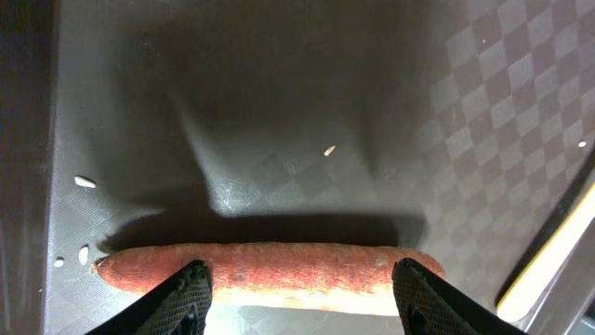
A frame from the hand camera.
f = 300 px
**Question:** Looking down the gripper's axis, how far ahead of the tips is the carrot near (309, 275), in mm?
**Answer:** 6 mm in the pointing direction.

